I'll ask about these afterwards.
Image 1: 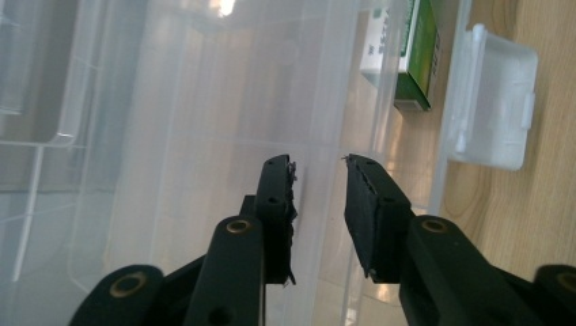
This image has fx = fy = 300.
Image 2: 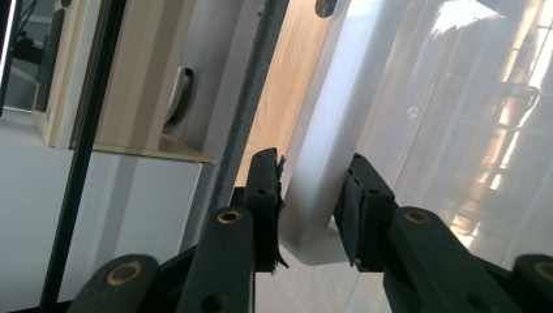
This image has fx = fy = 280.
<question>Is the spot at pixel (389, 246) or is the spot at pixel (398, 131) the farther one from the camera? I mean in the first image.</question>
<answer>spot at pixel (398, 131)</answer>
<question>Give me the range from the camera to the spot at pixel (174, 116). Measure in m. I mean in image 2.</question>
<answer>1.945</answer>
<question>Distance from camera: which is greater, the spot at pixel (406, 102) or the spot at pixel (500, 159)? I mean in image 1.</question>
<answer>spot at pixel (406, 102)</answer>
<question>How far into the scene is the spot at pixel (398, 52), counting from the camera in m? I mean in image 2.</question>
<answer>0.332</answer>
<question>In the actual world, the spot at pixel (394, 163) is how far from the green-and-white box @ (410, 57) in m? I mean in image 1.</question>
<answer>0.110</answer>
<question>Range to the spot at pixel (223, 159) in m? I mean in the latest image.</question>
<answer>1.518</answer>
